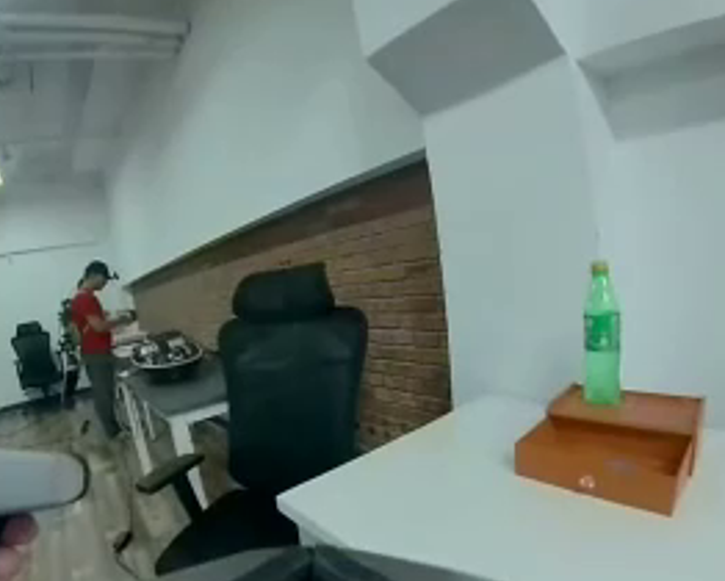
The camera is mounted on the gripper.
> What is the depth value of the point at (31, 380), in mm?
4078 millimetres
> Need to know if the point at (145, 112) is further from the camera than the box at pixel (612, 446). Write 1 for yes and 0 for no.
1
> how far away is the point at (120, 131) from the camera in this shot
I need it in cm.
387.0 centimetres
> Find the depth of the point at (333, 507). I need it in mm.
562 millimetres
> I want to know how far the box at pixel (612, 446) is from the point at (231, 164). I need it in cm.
201.4 centimetres
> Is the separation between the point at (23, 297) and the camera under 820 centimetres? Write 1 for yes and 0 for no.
1
